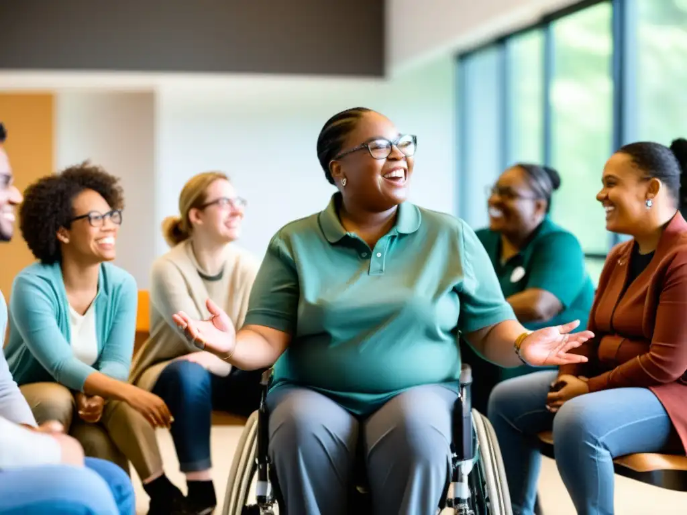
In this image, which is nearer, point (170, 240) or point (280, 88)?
point (170, 240)

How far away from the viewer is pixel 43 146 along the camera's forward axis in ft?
23.1

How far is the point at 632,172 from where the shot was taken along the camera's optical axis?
8.09ft

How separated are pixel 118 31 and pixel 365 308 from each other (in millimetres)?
5594

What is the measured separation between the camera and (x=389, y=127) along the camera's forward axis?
2184 millimetres

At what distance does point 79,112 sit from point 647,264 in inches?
225

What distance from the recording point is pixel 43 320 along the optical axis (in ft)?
8.30

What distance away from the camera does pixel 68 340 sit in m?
2.64

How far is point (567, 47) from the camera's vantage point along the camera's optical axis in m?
5.69

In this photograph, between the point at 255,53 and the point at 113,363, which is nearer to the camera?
the point at 113,363

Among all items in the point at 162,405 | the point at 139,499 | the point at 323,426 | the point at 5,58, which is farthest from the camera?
the point at 5,58

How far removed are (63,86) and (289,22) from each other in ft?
6.10

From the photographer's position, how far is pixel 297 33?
7184 mm

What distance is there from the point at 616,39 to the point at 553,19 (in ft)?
2.91

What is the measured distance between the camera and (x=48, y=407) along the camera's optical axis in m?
2.49

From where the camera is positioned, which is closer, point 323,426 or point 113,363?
point 323,426

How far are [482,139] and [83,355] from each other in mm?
5225

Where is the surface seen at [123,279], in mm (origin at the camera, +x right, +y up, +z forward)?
(-680, -67, 2781)

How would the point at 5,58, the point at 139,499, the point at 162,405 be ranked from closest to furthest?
the point at 162,405 < the point at 139,499 < the point at 5,58

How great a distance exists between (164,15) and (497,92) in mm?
2664

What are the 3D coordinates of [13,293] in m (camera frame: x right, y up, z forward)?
(-0.94, -0.10, 2.58)

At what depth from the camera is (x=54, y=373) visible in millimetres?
2537

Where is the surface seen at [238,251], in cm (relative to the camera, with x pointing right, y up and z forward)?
(-38, 2, 329)
